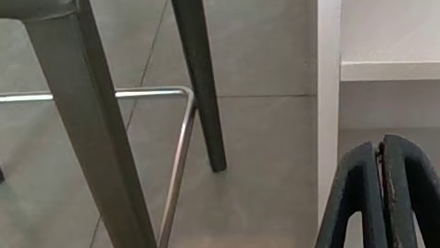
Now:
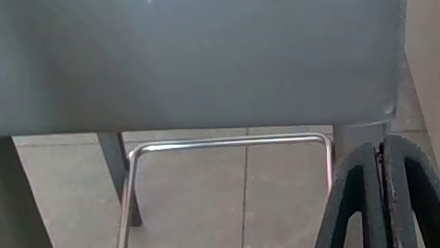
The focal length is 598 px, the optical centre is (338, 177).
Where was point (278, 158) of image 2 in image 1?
[161, 119]
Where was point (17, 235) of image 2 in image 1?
out of view
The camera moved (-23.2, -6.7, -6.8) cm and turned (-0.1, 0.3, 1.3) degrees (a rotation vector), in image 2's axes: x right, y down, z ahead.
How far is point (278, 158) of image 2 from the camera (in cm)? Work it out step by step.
Match in image 1: (161, 119)
Lens distortion: small
Corrected for the turn = (161, 119) rotated by (0.1, -0.3, -1.3) degrees = (156, 122)
Parallax in x = 156 - 278 = -122 px
Pixels from centre = 156 - 338 = -182 px
Depth = (focal length × move right - pixels from centre × move ahead) / parallax = (598 × (-23.2) - (-182) × (-6.8)) / (-122) = (-13873.6 - 1237.6) / (-122) = -15111.2 / (-122) = 123.9 cm
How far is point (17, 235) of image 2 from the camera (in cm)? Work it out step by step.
Match in image 1: out of view, so can't triangulate
Depth by eye ≈ 54.6 cm
